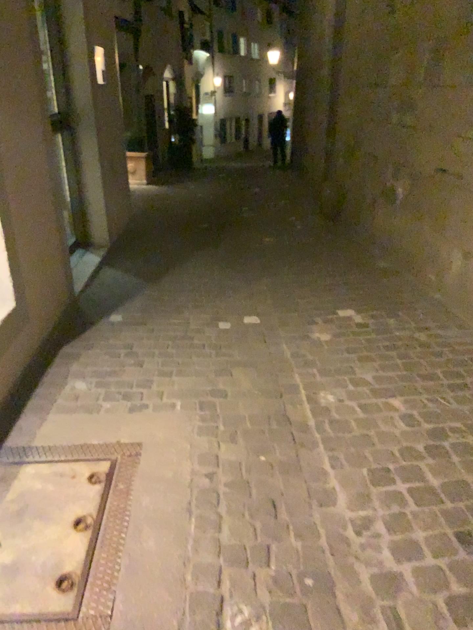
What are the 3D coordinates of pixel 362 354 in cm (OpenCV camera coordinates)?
(69, 25, 287)

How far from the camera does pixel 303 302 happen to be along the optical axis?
3.62 meters

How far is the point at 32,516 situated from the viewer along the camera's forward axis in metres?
1.76

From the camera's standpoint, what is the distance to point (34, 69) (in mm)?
2730

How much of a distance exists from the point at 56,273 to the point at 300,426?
1.68m

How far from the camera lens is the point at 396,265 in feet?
13.9

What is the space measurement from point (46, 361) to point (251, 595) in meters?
1.73

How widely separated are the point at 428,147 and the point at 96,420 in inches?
119

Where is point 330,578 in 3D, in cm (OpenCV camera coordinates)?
(28, 80, 156)

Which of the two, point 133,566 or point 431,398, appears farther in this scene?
point 431,398

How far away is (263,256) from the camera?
4.69 meters

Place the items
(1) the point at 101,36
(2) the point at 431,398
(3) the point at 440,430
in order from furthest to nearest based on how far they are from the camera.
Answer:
(1) the point at 101,36
(2) the point at 431,398
(3) the point at 440,430

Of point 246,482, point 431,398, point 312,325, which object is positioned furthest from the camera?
point 312,325

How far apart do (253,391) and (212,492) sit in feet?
2.36

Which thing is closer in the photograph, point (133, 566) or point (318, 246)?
point (133, 566)

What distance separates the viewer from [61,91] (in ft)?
10.7

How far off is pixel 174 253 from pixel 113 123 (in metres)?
1.34

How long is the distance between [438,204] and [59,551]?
3168 mm

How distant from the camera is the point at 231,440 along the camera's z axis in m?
2.16

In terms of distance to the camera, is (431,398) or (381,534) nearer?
(381,534)

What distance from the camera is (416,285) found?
3812 millimetres

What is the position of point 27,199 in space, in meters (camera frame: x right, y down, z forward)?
(-1.04, -0.54, 2.62)

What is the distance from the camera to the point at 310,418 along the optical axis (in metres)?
2.33
